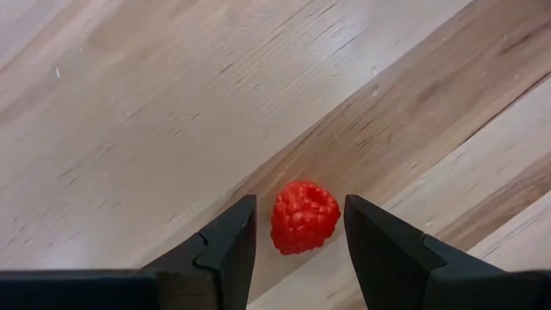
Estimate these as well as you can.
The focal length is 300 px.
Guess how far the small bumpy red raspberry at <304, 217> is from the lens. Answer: Approximately 4.1 in.
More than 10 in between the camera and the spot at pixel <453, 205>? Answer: No.
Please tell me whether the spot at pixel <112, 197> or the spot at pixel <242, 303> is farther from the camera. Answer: The spot at pixel <112, 197>.
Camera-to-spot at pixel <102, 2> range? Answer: Approximately 3.9 in.
